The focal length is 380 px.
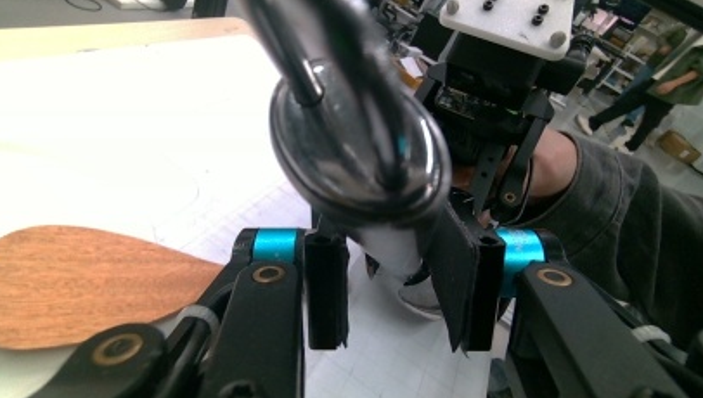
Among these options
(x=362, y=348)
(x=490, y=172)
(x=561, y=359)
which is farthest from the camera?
(x=362, y=348)

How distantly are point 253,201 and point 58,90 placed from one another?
8.10 inches

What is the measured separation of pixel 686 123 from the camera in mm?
5020

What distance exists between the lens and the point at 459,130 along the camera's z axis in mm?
213

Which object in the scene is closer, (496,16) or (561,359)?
(561,359)

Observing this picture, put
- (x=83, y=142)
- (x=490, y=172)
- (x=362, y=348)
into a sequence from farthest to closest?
(x=83, y=142) → (x=362, y=348) → (x=490, y=172)

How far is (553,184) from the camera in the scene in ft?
0.926

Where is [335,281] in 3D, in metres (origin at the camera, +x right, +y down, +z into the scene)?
(-0.004, 0.018, 0.084)

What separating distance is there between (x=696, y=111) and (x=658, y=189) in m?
6.394

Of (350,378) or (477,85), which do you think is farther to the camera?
(350,378)

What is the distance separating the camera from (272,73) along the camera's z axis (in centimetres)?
55.1

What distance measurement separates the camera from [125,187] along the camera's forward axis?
290 mm

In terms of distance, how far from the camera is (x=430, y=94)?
0.682 ft

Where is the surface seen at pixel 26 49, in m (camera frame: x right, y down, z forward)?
(-0.329, -0.152, 0.378)

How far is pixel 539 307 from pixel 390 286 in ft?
0.897

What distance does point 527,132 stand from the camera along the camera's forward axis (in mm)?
199

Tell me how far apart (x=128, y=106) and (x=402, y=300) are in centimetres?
31.7

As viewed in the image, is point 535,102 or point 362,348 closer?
point 535,102

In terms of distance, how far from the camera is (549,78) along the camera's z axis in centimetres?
19.5

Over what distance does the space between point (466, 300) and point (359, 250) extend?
0.875 feet

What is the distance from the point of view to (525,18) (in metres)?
0.158

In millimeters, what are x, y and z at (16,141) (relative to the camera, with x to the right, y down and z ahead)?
(-253, -44, 282)

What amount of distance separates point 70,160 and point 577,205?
39.0 centimetres
